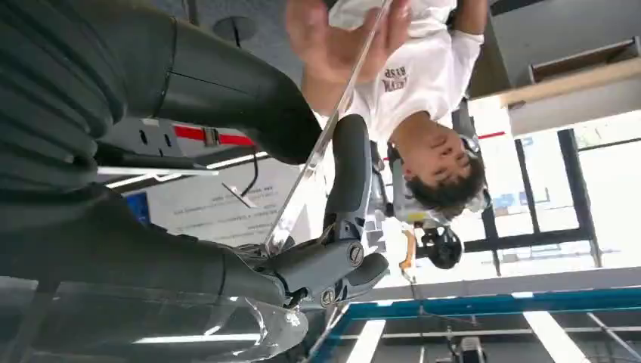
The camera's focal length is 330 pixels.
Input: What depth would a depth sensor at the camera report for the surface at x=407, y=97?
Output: Approximately 0.9 metres.
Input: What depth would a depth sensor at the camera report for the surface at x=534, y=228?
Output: Approximately 4.9 metres.
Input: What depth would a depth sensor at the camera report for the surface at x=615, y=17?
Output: Approximately 2.3 metres.
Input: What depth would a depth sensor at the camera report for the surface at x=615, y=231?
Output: Approximately 4.5 metres.
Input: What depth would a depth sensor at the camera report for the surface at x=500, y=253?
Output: Approximately 5.1 metres.
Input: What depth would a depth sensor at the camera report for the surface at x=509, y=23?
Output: Approximately 2.5 metres.
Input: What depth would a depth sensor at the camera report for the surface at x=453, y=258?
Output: It's about 1.7 metres away.
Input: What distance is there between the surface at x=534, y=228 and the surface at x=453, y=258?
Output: Roughly 4.1 metres in a straight line.
